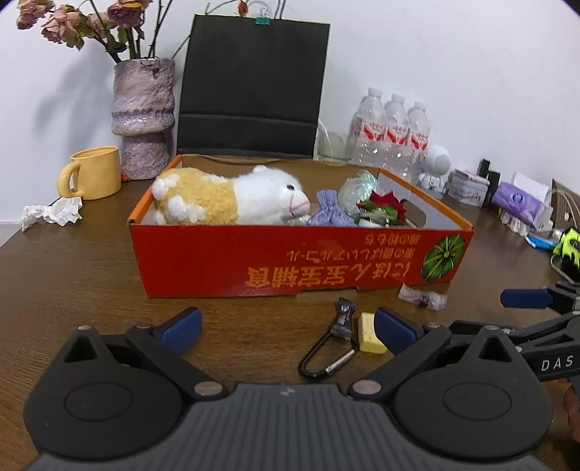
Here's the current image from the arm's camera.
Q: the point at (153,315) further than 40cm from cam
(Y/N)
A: N.
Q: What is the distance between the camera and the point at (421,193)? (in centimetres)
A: 34cm, roughly.
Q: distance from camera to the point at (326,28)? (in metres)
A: 0.37m from the camera.
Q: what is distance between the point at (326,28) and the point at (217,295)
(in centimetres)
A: Straight line: 47cm.
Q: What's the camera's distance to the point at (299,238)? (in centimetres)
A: The point at (299,238) sits about 20cm away.
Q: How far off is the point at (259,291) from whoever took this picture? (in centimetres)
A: Estimated at 22cm.
